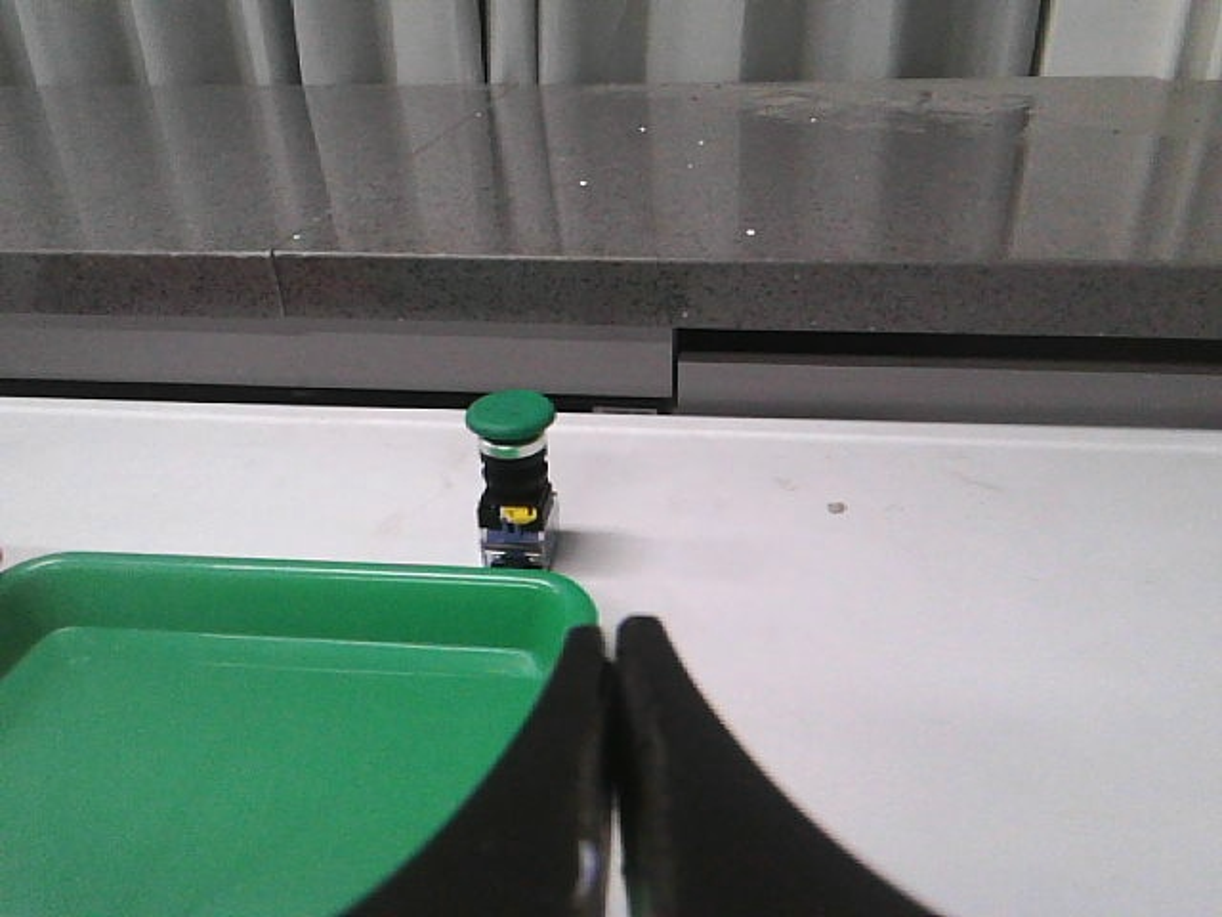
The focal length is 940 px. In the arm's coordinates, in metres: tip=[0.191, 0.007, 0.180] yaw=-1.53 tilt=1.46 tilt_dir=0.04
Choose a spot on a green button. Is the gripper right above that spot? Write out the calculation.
Green button: at (516, 415)
Going straight down, the gripper lands: below the image
Offset right in the image ≈ -0.043 m
Offset up in the image ≈ 0.264 m
Image right, in the arm's axes = (cos(yaw), sin(yaw)) = (cos(-1.53), sin(-1.53)) = (0.041, -0.999)
Image up, in the arm's axes = (-sin(yaw), cos(yaw)) = (0.999, 0.041)
Move = offset right * image right + offset up * image up = -0.043 * (0.041, -0.999) + 0.264 * (0.999, 0.041) = (0.262, 0.054) m
New position = tip + move = (0.191, 0.007) + (0.262, 0.054) = (0.453, 0.061) m
Length of the move = sqrt(0.262^2 + 0.054^2) = 0.268 m
Lined up (within 0.02 m)? 0.268 >= 0.02, so no
